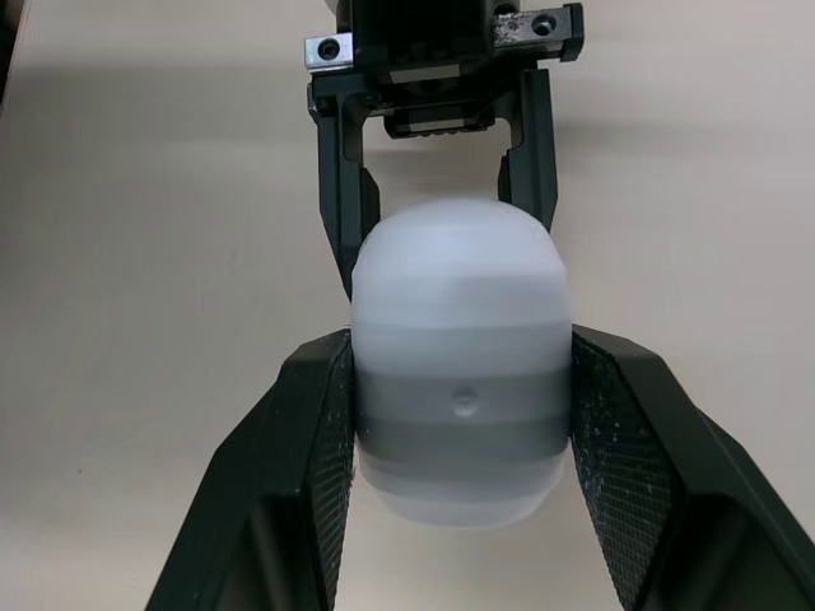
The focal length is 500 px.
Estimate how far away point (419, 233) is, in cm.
8.6
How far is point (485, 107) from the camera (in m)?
0.150
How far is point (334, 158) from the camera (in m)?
0.143
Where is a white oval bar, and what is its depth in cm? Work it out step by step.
Pixel: (462, 317)
Opposite edges: (355, 362), (569, 362)
Span in the image = 569 - 355 = 214 px
Real span ≈ 3.7 cm
Depth = focal length · real span / span in the image = 500 · 3.7 / 214 = 8.6 cm
